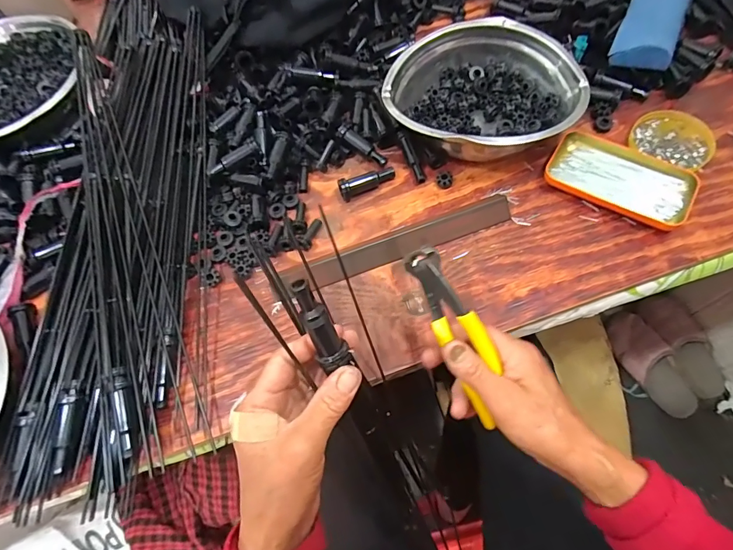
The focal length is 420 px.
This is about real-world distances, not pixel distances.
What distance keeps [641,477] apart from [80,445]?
0.45 meters

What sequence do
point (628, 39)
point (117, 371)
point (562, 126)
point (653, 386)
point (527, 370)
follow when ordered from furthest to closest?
point (653, 386), point (628, 39), point (562, 126), point (117, 371), point (527, 370)

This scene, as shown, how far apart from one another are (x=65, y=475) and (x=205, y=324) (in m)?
0.17

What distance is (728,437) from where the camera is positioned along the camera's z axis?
3.323 feet

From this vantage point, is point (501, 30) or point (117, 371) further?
point (501, 30)

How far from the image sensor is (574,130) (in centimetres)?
47.3

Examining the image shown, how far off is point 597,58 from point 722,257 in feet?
0.90

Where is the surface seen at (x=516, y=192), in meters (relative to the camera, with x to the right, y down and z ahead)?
(0.168, -0.092, 0.464)

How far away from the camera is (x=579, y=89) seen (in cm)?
46.2

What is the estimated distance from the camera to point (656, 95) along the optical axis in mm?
505

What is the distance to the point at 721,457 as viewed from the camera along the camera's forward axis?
1001mm

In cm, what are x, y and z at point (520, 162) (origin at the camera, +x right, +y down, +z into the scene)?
(18.0, -13.2, 48.4)

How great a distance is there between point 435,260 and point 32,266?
0.46 meters

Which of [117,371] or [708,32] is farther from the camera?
[708,32]

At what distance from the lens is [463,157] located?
47.9cm

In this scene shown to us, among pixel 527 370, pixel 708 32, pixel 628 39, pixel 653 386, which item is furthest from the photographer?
pixel 653 386

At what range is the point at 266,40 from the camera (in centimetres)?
54.1

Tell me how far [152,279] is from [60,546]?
22.56 inches

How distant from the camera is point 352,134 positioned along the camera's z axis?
49.7 centimetres

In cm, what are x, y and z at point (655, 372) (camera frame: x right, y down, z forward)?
(73.8, 24.9, 105.1)

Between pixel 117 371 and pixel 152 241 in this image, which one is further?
pixel 152 241

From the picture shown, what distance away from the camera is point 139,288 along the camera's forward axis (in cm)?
42.6

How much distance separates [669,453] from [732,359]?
0.29m
